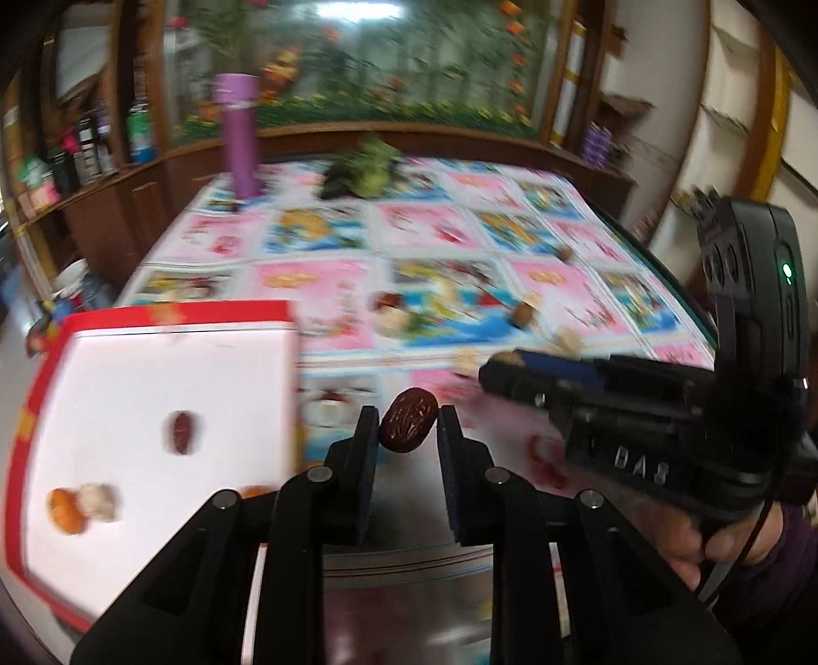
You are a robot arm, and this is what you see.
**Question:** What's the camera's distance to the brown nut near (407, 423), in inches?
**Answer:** About 4.3 in.

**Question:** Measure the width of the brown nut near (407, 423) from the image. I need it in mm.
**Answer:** It's about 17 mm across.

